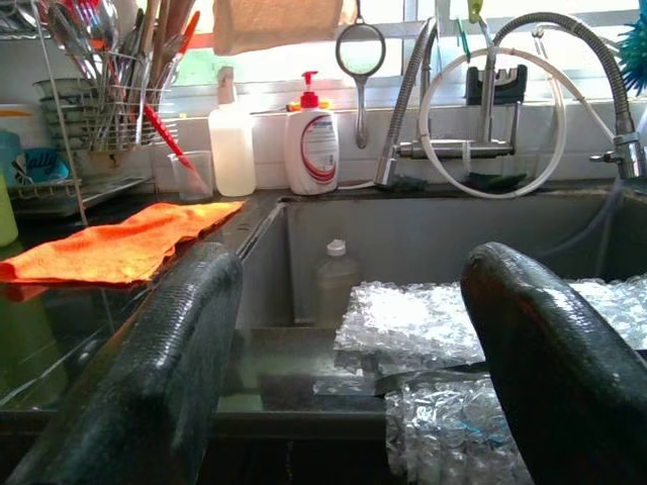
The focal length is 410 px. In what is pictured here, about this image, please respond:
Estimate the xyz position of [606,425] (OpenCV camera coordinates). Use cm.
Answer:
(3.8, 2.6, 5.5)

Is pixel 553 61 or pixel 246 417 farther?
pixel 553 61

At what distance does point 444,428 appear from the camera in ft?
0.538

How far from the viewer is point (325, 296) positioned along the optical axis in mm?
627

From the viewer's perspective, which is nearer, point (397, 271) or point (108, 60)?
point (108, 60)

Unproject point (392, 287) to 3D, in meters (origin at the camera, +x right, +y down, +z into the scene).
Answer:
(0.042, 0.030, 0.254)

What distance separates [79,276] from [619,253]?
70.6cm

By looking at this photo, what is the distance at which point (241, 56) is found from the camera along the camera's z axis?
2.345 ft

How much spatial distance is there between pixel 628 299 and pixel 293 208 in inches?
19.23

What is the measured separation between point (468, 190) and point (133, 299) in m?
0.483

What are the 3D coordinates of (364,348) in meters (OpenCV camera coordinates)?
(0.020, 0.057, 0.211)

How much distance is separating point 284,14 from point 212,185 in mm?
297

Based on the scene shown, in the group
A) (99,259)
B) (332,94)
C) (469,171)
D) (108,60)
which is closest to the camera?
(99,259)

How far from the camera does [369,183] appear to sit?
2.228 feet

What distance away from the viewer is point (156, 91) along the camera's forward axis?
24.03 inches

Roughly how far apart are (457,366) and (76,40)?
0.564m

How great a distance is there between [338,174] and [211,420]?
63.6cm

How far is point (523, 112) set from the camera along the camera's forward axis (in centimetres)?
64.9

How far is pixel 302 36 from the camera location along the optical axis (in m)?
0.641

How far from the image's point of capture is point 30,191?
1.795 feet

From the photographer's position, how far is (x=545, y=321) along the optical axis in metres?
0.067

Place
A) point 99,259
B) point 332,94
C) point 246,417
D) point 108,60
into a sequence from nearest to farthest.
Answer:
point 246,417 < point 99,259 < point 108,60 < point 332,94

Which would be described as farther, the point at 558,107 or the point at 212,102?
the point at 212,102
